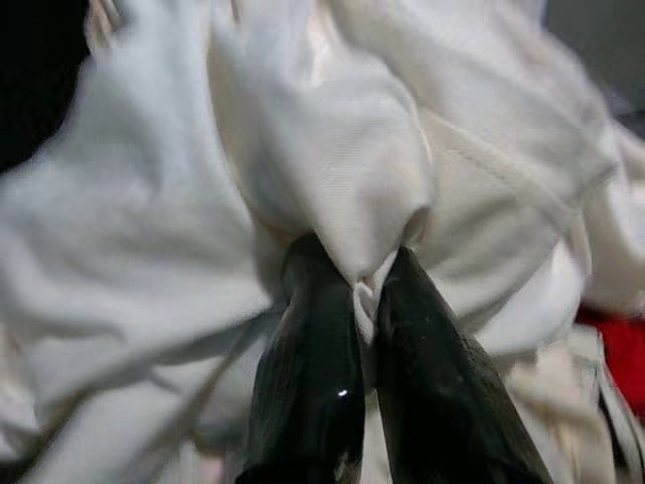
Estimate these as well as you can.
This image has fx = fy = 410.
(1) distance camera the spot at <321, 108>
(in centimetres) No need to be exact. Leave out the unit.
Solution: 8
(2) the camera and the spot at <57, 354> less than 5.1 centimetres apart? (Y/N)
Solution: N
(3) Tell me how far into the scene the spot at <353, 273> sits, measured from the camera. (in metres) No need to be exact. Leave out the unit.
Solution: 0.07
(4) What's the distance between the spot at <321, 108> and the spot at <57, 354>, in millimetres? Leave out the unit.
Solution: 90
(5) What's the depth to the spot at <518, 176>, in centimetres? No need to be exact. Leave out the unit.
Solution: 9
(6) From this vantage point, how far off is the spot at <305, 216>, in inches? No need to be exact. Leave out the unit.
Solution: 3
